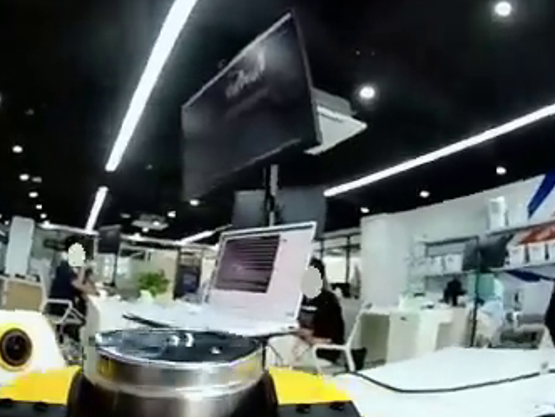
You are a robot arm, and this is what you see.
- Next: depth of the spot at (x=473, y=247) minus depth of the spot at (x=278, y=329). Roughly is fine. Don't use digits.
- Two hundred seventy-nine centimetres
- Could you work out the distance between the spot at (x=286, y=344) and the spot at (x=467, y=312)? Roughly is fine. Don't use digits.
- Two hundred fifty-eight centimetres
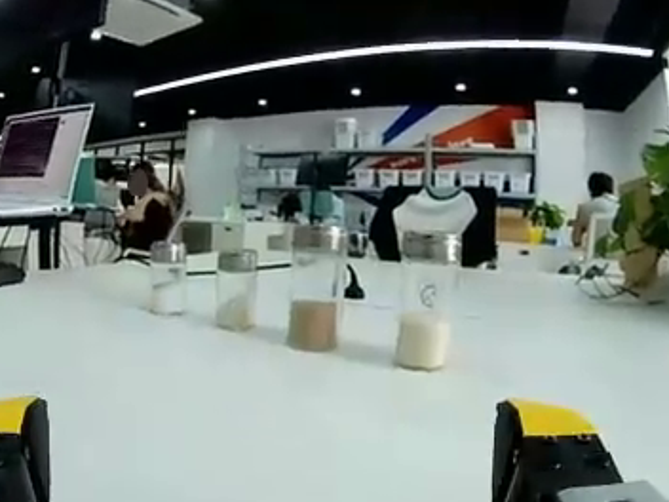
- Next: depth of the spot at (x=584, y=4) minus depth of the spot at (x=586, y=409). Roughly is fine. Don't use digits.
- Two hundred thirty-nine centimetres
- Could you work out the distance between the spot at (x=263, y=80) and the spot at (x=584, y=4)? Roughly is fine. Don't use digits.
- Four hundred twenty-seven centimetres
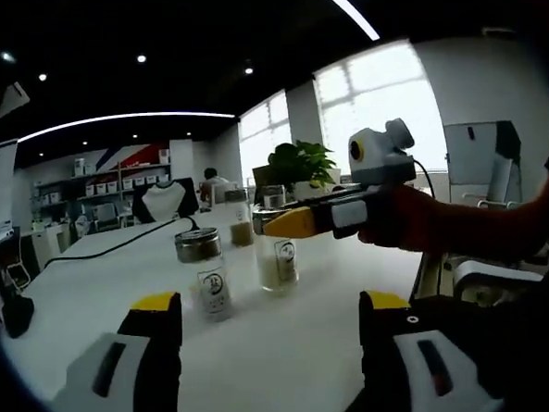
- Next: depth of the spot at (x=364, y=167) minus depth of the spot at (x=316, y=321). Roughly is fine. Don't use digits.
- Five centimetres
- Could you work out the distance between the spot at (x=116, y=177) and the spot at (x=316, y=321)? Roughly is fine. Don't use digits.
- Five hundred thirty-nine centimetres
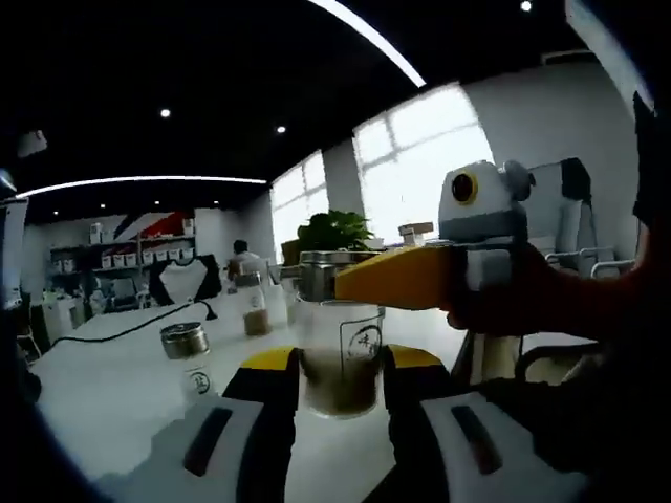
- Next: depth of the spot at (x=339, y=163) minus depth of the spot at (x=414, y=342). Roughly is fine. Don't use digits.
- Two hundred eighty-four centimetres
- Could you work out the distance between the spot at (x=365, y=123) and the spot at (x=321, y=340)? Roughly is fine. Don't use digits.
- Three hundred twenty-four centimetres
